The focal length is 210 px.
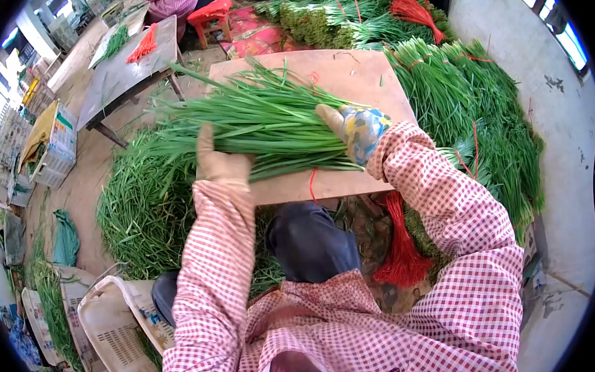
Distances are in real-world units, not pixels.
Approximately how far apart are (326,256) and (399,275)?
52.5cm

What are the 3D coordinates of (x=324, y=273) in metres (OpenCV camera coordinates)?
(0.052, 0.166, 0.369)

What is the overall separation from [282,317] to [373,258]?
1.882ft

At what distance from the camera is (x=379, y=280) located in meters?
0.73

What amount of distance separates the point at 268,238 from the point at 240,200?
0.18 metres

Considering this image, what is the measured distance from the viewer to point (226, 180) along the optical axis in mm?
318

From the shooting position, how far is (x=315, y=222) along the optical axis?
390 mm

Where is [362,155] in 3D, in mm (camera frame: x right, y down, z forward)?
(94, -43, 287)

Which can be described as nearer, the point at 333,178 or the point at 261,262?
the point at 333,178

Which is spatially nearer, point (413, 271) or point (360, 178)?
point (360, 178)

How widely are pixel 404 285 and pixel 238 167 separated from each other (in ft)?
2.54

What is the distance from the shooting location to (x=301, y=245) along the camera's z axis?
0.38 metres

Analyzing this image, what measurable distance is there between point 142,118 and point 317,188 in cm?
123.8

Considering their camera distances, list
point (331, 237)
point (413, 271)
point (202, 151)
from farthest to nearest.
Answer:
1. point (413, 271)
2. point (331, 237)
3. point (202, 151)

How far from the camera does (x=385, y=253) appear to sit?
0.78 m

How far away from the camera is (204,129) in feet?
1.00

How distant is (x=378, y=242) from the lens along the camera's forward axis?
0.79 meters

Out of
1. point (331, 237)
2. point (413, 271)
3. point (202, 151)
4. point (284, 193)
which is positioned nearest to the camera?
point (202, 151)

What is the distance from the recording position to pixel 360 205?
2.785 feet

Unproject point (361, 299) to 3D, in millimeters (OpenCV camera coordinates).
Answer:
(127, 220, 353)

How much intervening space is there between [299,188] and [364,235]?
0.48 m

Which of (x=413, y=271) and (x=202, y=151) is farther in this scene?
(x=413, y=271)

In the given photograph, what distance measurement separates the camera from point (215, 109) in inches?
12.60
